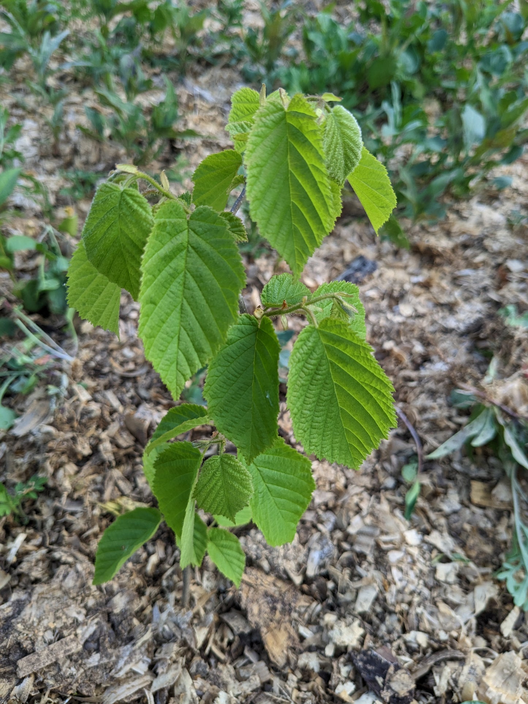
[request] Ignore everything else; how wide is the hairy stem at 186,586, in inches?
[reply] Approximately 0.2 in.
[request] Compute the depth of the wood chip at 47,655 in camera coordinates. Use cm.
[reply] 36.4 cm, roughly.
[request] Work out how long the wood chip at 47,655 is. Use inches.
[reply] I'd guess 1.6 in.
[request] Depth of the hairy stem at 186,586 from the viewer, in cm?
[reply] The hairy stem at 186,586 sits about 39.5 cm away.
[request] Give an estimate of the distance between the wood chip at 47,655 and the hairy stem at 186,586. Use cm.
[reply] Close to 9.0 cm.
